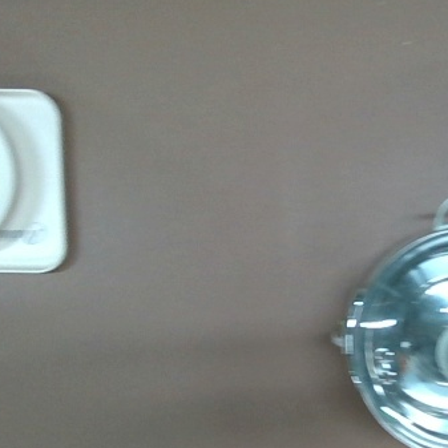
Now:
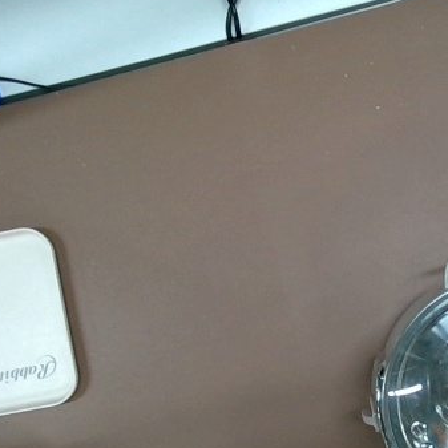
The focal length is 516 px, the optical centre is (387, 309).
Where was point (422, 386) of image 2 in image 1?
[395, 322]
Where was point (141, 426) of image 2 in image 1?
[121, 308]
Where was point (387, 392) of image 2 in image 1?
[361, 322]
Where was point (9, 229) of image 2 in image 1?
[17, 88]
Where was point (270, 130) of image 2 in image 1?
[296, 43]
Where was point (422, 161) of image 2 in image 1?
[438, 105]
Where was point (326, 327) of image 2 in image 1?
[315, 249]
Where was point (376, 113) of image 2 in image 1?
[404, 47]
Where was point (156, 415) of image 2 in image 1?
[137, 301]
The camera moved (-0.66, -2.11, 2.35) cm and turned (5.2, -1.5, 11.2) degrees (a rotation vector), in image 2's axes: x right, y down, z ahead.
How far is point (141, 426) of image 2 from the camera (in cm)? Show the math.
Same point in image 1: (121, 308)
Lens distortion: small
Corrected for the turn = (121, 308) rotated by (-5.2, 1.5, -11.2) degrees = (145, 405)
Disparity in y = 405 - 426 = -21 px
Pixels from centre = 405 - 309 = 96 px
Depth = (focal length · move down - pixels from centre · move ahead) / disparity = (516 · (-2.11) - 96 · 2.35) / (-21) = (-1088.76 - 225.6) / (-21) = -1314.36 / (-21) = 62.6 cm
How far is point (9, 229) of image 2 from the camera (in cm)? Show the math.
Same point in image 1: (17, 88)
Lens distortion: too large to triangulate
Estimated depth ≈ 62.5 cm
